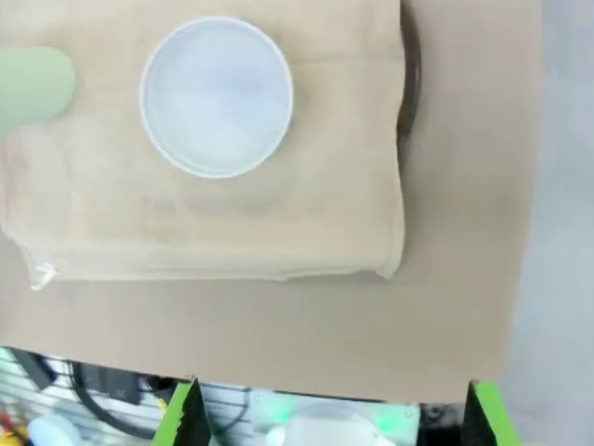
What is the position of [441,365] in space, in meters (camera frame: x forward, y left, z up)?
(0.416, -0.134, -0.131)

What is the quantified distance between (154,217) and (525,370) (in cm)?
136.6

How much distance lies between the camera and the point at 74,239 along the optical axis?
1.420 ft

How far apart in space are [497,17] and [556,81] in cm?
98.3

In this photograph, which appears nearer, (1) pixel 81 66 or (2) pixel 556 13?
(1) pixel 81 66

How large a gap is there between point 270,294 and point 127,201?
15.6 cm

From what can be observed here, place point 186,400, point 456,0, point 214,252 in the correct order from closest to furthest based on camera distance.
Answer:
point 186,400 < point 456,0 < point 214,252

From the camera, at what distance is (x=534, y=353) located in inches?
52.64

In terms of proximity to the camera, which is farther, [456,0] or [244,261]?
[244,261]

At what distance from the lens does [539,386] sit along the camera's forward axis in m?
1.367

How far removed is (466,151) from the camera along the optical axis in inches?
13.94

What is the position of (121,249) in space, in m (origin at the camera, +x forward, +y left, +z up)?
(0.424, 0.164, -0.023)

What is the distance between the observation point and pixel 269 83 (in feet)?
1.139

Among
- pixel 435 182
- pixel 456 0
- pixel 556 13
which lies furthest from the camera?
pixel 556 13

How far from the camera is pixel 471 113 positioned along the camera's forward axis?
0.344 meters

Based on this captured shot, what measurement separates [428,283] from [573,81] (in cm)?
103.6

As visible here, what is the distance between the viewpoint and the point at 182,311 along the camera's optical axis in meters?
0.457

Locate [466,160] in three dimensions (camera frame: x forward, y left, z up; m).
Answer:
(0.356, -0.132, 0.051)

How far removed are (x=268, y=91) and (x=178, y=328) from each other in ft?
0.834

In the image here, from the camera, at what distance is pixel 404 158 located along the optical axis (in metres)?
0.366

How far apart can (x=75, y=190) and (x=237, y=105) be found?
19.4cm

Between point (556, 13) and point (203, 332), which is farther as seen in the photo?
point (556, 13)

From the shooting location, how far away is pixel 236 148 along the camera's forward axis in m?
0.360
